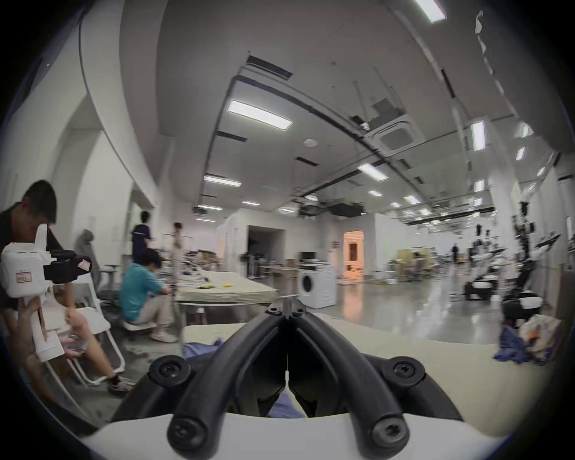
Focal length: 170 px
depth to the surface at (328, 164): 684.9 centimetres
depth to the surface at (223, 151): 597.3 centimetres
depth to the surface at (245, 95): 307.7 centimetres
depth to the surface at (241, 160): 649.1 centimetres
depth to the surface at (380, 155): 394.9 centimetres
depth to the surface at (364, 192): 770.1 centimetres
